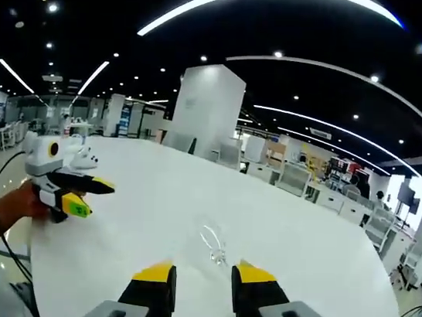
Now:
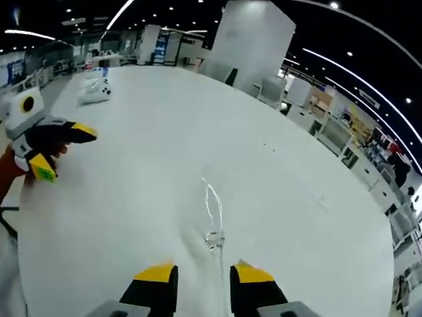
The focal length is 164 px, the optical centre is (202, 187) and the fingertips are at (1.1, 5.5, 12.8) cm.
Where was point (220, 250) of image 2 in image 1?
[224, 263]
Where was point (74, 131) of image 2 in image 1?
[95, 183]
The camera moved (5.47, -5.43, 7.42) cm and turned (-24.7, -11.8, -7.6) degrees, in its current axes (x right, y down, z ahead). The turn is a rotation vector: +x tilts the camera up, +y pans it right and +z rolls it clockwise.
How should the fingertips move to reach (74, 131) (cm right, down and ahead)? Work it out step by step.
Match in image 1: (95, 183)
Lens distortion: too large to triangulate
Depth by eye ≈ 17.4 cm
Right of the camera ≈ -18.5 cm
Down from the camera ≈ -8.0 cm
From the fingertips = (right, down, depth) - fingertips = (-18.5, -8.0, 17.4) - (1.1, 5.5, 12.8) = (-19.6, -13.5, 4.6) cm
Between the fingers? no
